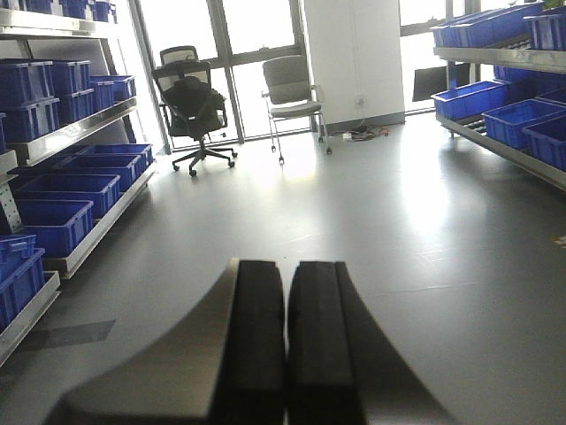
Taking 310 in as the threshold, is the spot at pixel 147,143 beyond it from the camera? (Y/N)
N.
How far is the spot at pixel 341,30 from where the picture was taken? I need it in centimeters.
429 cm.
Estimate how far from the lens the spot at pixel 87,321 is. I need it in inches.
76 in.
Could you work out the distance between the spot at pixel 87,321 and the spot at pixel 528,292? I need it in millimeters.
1779 mm.
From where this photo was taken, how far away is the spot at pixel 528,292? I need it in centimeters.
161 cm.
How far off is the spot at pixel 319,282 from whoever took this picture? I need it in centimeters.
10 cm.
